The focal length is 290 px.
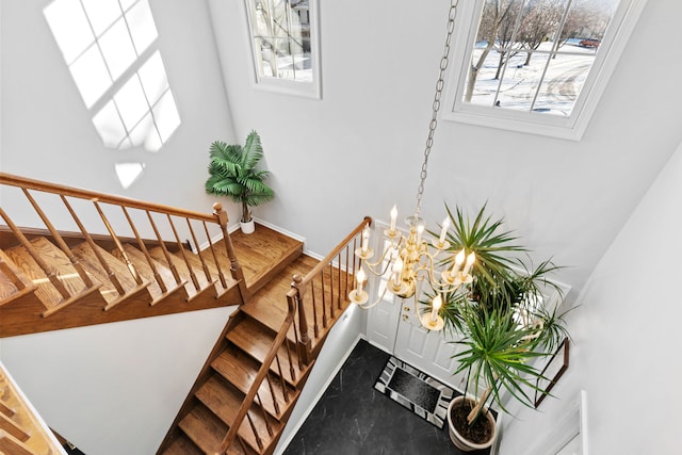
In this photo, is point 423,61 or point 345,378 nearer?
point 423,61

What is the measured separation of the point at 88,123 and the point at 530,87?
3.49 metres

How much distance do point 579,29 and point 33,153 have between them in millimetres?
3915

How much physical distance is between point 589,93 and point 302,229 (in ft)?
9.69

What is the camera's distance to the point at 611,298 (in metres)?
1.72

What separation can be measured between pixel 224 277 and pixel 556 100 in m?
3.09

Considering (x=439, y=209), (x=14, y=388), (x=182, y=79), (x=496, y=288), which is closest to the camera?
(x=14, y=388)

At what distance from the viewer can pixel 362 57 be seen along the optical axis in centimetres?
234

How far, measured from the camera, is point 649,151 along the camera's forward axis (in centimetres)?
168

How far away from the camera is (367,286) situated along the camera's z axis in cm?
352

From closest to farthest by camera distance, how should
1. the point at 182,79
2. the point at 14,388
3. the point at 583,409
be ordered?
the point at 14,388, the point at 583,409, the point at 182,79

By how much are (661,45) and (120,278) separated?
3695mm

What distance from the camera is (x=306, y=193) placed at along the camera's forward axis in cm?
342

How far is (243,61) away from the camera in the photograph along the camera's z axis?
3.08 m

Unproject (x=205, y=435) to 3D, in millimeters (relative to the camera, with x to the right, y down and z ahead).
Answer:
(-1375, 2103, 2951)

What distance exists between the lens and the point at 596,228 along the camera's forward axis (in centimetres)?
200

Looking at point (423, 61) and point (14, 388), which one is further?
point (423, 61)

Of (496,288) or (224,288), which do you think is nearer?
(496,288)

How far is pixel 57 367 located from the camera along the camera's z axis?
6.25ft

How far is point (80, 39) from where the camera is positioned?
230 cm

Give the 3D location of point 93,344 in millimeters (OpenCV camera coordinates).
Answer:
(-1754, 830, 2064)

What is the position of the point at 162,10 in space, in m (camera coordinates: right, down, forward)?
(-1.65, -2.01, 2.70)

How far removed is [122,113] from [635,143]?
3.90 m
